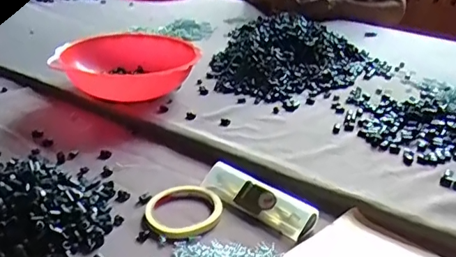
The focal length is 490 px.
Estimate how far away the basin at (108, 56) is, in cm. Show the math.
Opposite edges: (47, 60), (199, 59)
Real size ≈ 28.1 cm
Size in pixels = √((199 − 47)² + (60 − 59)²) = 152 px
Depth = focal length × real size ÷ size in pixels = 490 × 28.1 ÷ 152 = 90.6 cm
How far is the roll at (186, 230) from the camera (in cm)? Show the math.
Opposite edges: (145, 219), (222, 203)
Real size ≈ 9.5 cm
Size in pixels = √((222 − 145)² + (219 − 203)²) = 79 px
Depth = focal length × real size ÷ size in pixels = 490 × 9.5 ÷ 79 = 58.9 cm
